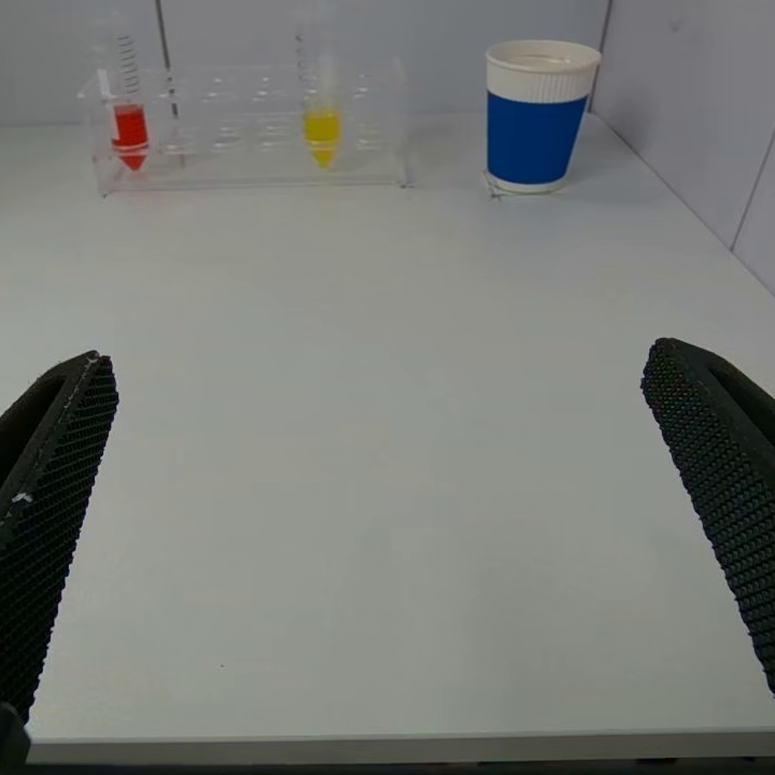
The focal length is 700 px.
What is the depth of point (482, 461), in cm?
30.3
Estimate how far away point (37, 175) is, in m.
0.57
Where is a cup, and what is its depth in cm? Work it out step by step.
Location: (543, 71)
Opposite edges: (488, 116), (582, 116)
Size in the image = 582 − 488 = 94 px
Actual size ≈ 6.4 cm
Depth = focal length × actual size / size in the image = 700 × 6.4 / 94 = 47.7 cm
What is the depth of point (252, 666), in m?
0.23
